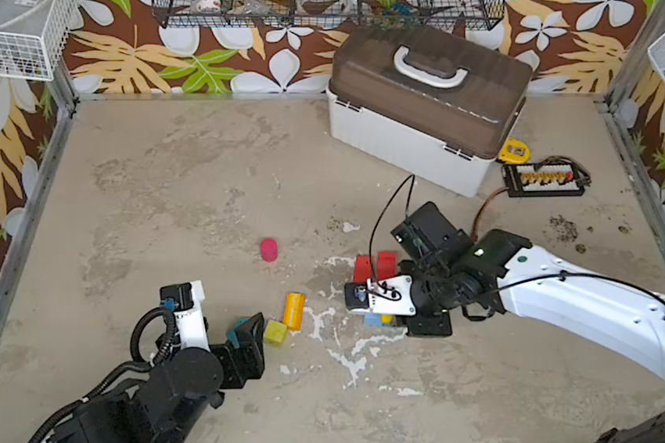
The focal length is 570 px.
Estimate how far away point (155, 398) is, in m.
0.564
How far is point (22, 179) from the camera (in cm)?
109.2
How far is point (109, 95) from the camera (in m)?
1.262
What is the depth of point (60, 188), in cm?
109.9
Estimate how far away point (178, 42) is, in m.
1.163
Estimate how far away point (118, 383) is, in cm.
62.5
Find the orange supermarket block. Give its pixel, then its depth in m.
(296, 304), 0.926 m
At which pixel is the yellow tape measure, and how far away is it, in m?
(513, 152), 1.112 m
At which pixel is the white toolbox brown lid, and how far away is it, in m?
(428, 99), 0.959 m
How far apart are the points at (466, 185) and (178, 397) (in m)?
0.669
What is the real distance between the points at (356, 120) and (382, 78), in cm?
8.7
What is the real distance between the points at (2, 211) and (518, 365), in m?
0.912
